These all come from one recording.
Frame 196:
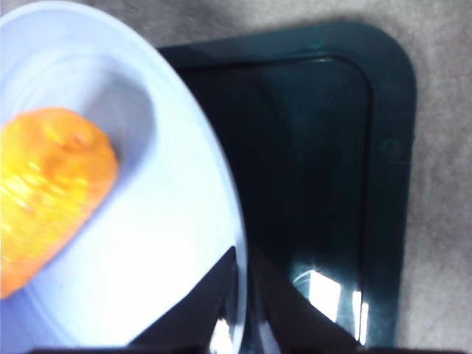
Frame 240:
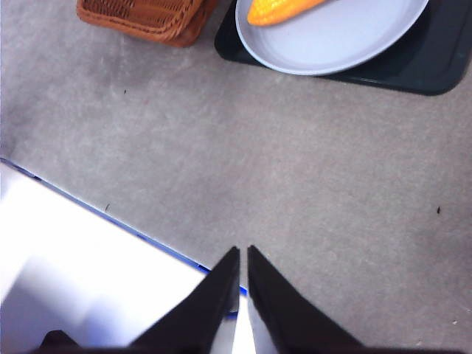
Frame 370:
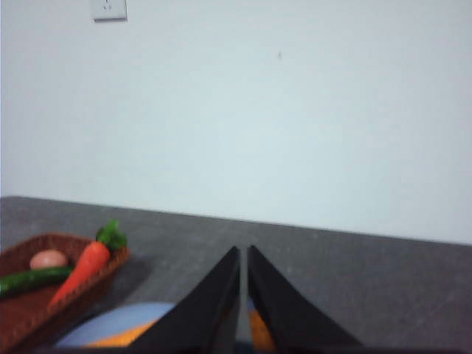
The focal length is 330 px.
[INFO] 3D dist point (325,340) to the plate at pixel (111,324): 428 mm
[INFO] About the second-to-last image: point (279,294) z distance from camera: 85 mm
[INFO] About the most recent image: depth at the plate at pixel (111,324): 422 mm
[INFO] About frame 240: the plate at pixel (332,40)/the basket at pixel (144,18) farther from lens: The basket
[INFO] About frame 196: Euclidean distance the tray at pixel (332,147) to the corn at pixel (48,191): 109 mm
